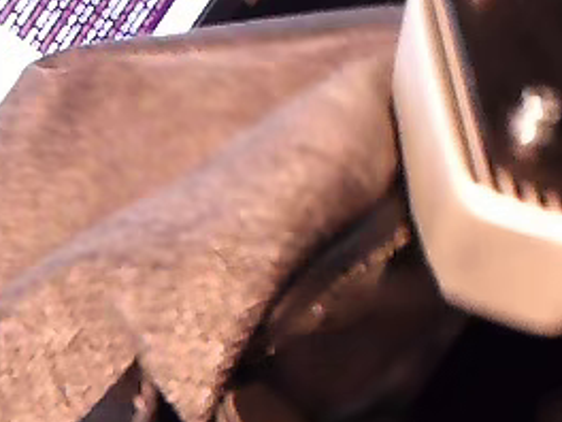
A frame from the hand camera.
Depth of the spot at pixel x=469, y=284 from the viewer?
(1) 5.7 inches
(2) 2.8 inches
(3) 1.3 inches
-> 1
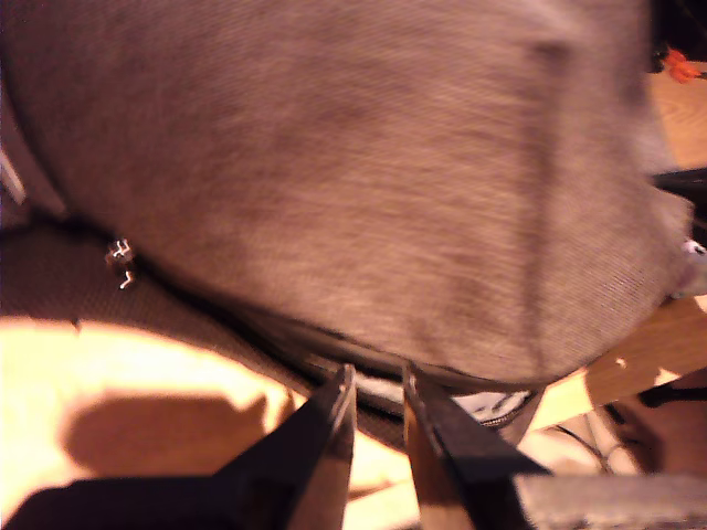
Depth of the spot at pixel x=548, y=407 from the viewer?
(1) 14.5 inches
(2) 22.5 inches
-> 1
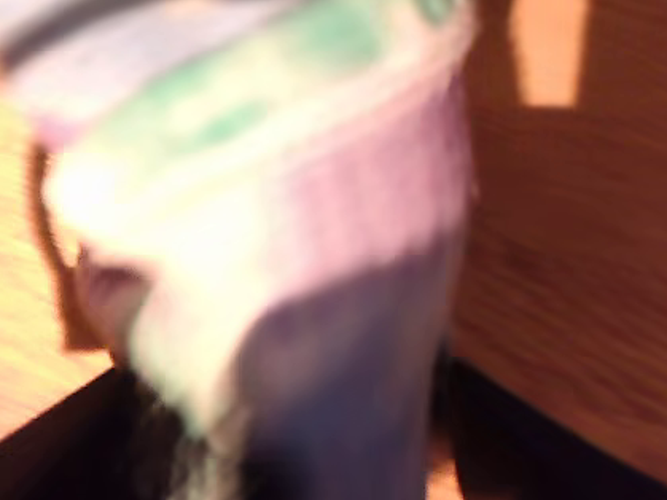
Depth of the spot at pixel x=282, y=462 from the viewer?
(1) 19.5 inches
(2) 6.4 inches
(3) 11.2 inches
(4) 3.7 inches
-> 4
